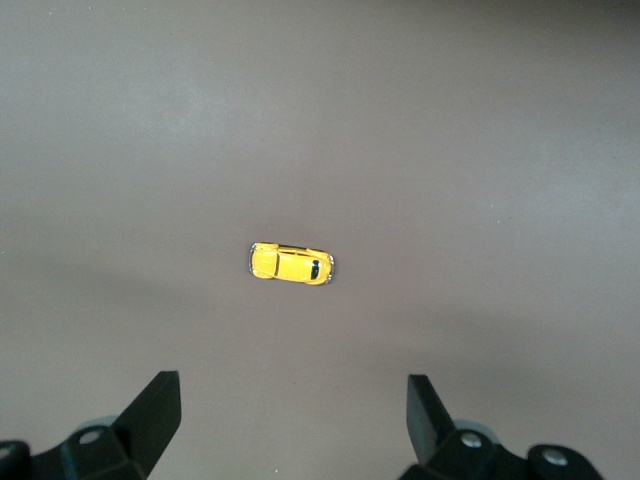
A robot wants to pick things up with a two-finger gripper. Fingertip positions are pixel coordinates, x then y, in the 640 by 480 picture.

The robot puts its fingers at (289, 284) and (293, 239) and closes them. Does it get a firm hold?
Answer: Yes

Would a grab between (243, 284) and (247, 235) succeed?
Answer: No

